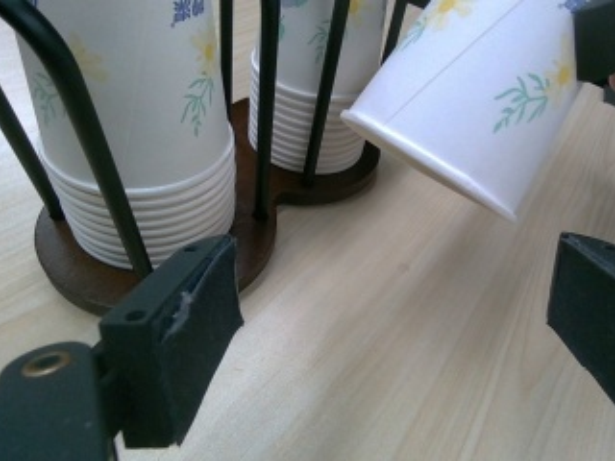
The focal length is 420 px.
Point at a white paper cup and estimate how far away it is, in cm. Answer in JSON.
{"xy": [467, 118], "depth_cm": 11.8}
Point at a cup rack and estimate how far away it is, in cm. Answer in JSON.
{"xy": [91, 283], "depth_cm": 17.3}
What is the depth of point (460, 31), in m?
0.119
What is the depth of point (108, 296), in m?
0.170
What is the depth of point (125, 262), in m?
0.178
